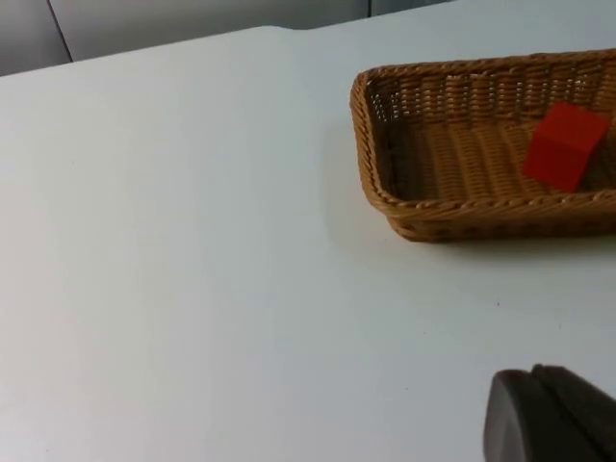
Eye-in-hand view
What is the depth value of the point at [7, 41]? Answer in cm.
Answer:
approximately 77 cm
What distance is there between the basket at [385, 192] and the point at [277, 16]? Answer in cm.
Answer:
approximately 44 cm
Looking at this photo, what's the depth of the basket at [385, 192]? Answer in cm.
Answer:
approximately 48 cm
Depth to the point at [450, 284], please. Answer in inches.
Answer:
approximately 19 in
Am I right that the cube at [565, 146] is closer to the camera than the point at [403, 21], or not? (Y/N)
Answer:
Y
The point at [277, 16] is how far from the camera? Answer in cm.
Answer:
approximately 81 cm
